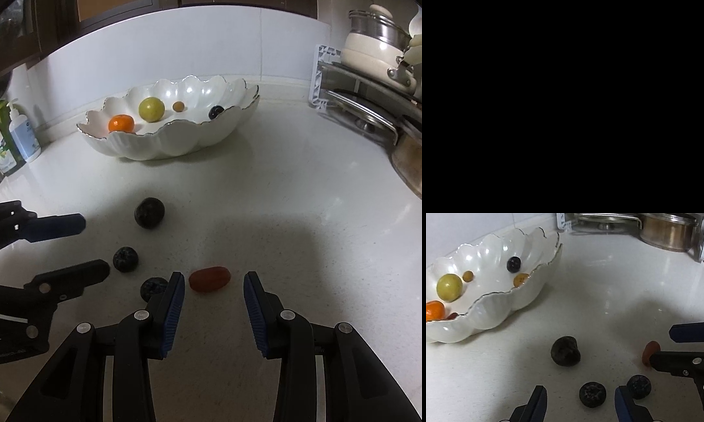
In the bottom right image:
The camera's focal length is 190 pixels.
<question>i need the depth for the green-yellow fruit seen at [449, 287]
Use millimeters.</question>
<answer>It's roughly 235 mm from the lens.</answer>
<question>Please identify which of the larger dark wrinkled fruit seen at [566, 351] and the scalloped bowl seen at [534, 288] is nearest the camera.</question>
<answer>It looks like the larger dark wrinkled fruit is nearer.</answer>
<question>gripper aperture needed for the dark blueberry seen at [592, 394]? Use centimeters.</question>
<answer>Something like 2.2 cm.</answer>
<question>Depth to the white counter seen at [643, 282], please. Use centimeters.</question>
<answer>The camera is 27.6 cm from the white counter seen at [643, 282].</answer>
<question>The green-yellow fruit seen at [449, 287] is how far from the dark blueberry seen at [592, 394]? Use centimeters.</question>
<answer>Roughly 27.2 cm.</answer>
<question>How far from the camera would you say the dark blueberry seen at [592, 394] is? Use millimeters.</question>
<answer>That's 145 mm.</answer>
